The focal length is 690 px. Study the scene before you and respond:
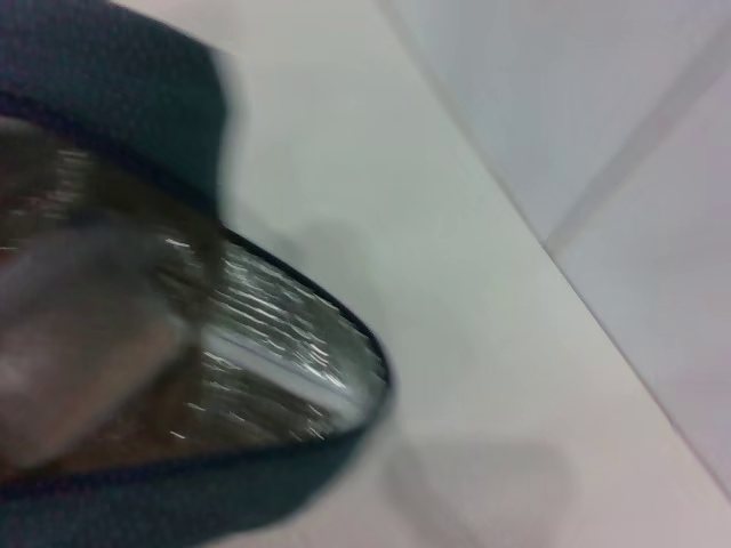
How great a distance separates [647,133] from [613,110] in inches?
0.84

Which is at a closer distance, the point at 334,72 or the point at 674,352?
the point at 674,352

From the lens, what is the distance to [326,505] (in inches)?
13.77

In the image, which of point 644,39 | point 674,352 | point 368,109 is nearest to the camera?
point 644,39

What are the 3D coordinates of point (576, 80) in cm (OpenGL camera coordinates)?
(10.7, 10.3, -36.7)

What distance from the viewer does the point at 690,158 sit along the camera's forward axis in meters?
0.33

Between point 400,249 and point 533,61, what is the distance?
5.41 inches

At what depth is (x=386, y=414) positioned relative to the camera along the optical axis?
38.2cm

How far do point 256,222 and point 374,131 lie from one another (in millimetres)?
117

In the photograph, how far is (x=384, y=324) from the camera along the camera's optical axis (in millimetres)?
411

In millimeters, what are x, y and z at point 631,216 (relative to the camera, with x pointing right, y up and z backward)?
(140, 33, -378)

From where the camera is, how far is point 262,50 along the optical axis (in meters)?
0.51

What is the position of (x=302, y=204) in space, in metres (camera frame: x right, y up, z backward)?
(-0.046, 0.046, -0.444)

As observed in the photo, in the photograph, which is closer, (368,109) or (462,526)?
(462,526)

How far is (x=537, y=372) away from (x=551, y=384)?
1.0 centimetres

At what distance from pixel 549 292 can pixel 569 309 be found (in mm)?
16

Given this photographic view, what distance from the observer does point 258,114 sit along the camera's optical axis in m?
0.47

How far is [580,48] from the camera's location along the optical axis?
1.164 ft

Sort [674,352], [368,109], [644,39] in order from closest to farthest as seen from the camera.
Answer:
[644,39]
[674,352]
[368,109]

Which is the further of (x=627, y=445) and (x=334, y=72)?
(x=334, y=72)

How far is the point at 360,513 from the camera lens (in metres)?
0.35

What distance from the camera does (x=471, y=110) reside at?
0.46 metres

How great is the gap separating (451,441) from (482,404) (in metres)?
0.03
